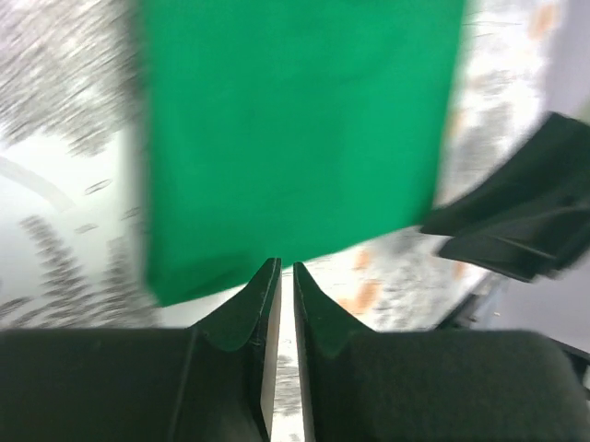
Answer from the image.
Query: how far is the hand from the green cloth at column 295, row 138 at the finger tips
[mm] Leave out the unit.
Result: 70
